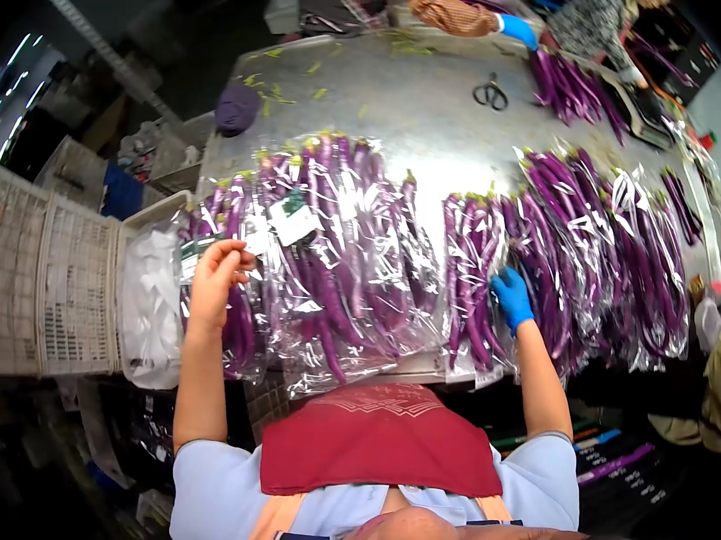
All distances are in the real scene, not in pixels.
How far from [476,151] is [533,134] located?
20.9 cm

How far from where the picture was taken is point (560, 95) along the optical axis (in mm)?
566

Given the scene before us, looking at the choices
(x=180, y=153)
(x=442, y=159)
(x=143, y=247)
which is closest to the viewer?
(x=442, y=159)

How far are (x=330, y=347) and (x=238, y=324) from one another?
0.163 m

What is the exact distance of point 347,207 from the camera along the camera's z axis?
0.420 meters

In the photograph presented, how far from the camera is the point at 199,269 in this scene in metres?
0.304

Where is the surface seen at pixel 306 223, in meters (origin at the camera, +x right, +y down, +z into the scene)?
(-0.078, -0.068, 0.396)

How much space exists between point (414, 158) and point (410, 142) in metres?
0.048

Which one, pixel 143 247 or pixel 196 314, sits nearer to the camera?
pixel 196 314

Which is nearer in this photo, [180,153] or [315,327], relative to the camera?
[315,327]

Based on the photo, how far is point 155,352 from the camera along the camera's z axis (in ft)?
2.017

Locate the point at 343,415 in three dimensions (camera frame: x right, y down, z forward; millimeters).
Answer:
(-17, 156, 267)

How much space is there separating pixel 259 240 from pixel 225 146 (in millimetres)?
424

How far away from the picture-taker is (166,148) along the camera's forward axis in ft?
4.486

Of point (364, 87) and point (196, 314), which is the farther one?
point (364, 87)

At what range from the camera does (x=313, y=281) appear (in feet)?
1.408

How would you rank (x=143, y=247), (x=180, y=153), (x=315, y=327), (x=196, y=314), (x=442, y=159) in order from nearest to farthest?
1. (x=196, y=314)
2. (x=315, y=327)
3. (x=442, y=159)
4. (x=143, y=247)
5. (x=180, y=153)

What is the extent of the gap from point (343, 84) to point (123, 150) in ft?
5.607

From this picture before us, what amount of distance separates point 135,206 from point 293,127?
3.449 feet

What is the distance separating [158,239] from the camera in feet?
2.275

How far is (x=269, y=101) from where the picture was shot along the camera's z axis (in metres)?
0.658

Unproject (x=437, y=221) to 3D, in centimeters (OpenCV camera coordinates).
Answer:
(15.8, -9.9, 54.7)

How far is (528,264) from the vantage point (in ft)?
1.540
